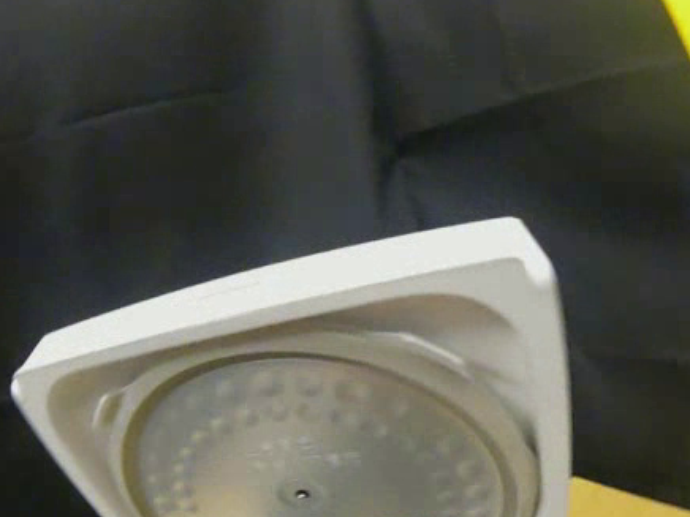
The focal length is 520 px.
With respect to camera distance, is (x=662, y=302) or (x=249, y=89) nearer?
(x=662, y=302)

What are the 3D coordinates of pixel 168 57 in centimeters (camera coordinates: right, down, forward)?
(-27.4, -37.6, 72.5)

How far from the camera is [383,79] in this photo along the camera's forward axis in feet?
2.396

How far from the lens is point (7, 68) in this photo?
0.618 meters

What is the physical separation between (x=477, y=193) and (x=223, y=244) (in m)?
0.374

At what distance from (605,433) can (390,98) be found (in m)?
0.613

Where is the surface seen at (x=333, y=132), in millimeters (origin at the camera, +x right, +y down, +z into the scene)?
(-17, -205, 703)

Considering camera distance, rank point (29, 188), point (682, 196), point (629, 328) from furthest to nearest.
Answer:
point (29, 188) > point (629, 328) > point (682, 196)

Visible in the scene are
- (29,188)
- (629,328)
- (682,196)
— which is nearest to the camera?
(682,196)

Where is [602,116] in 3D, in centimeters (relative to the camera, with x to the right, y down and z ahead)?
(28.1, -19.5, 50.3)

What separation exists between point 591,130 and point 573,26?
0.482ft

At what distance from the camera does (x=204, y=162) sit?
746 millimetres

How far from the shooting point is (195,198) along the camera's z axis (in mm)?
741

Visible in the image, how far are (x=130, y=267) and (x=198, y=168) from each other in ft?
0.642

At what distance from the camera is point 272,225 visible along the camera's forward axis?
0.733 metres

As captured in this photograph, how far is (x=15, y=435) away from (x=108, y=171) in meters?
0.470

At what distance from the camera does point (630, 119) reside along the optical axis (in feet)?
1.569

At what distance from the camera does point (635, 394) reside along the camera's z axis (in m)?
0.519

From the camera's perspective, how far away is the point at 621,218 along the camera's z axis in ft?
1.692

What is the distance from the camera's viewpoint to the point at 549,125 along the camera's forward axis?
22.00 inches

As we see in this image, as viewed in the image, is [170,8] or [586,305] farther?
[170,8]

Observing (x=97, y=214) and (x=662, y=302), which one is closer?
(x=662, y=302)

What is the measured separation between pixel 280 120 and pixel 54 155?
13.50 inches
